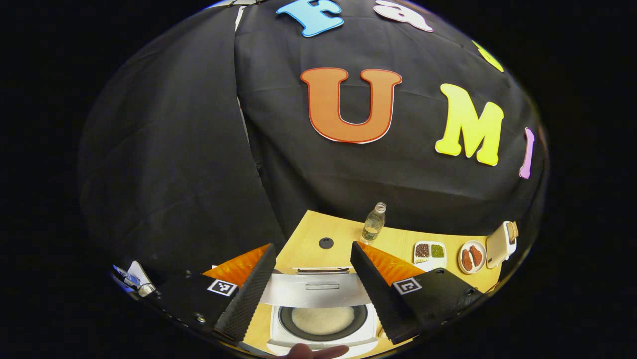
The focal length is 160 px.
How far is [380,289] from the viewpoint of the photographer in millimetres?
73

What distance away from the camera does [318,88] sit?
0.431 m

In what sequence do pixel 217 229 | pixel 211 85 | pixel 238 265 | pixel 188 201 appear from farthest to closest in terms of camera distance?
pixel 217 229, pixel 188 201, pixel 211 85, pixel 238 265

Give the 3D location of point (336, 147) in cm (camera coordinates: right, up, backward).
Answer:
(6.3, 12.5, -51.9)

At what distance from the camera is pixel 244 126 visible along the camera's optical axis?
53.2cm

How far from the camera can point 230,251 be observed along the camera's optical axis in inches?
25.66

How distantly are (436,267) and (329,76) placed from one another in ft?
2.593

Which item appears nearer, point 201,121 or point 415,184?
point 201,121

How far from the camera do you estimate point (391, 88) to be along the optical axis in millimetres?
358

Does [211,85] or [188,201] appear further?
[188,201]

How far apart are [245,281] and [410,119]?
53.7 cm

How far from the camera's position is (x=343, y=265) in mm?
425

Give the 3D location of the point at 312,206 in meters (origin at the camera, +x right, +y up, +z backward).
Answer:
(-0.019, -0.122, -0.666)

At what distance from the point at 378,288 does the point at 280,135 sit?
1.891 ft

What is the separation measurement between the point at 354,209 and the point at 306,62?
640mm

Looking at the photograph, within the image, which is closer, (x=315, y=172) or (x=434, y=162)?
(x=434, y=162)

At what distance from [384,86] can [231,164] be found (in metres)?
0.614

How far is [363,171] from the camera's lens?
52.4cm

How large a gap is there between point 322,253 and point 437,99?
2.188 feet

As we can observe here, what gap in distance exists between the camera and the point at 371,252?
0.122 meters

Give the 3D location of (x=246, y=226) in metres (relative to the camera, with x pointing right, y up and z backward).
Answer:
(-0.348, -0.253, -0.699)

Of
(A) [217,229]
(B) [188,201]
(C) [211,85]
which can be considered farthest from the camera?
(A) [217,229]

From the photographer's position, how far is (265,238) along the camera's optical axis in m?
0.840
